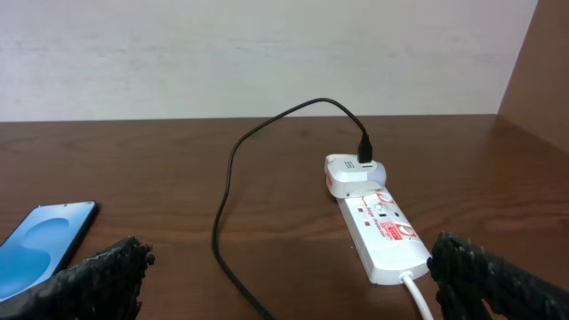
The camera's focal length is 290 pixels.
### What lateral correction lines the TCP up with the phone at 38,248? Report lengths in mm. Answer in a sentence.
The side-to-side move that centers the gripper on the phone at 38,248 is 251mm left.

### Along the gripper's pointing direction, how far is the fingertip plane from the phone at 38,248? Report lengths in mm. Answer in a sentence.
The forward distance from the fingertips along the tool axis to the phone at 38,248 is 155mm.

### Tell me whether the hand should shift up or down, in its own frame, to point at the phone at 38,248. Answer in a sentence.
To aim directly at the phone at 38,248, the end effector must shift, in its own frame, down.

